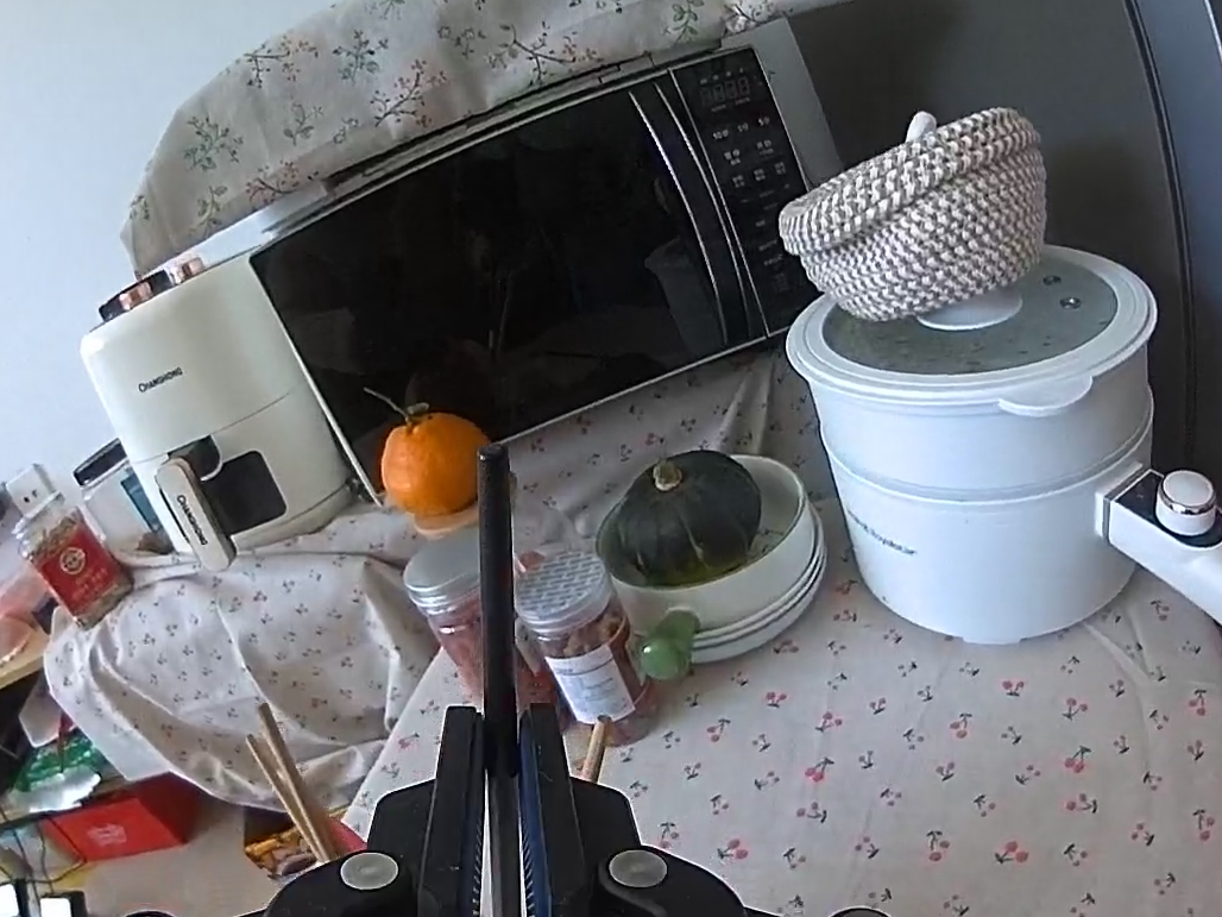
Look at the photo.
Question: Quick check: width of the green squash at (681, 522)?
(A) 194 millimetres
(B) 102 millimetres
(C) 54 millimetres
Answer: B

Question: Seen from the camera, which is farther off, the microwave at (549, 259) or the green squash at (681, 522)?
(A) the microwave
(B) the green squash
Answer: A

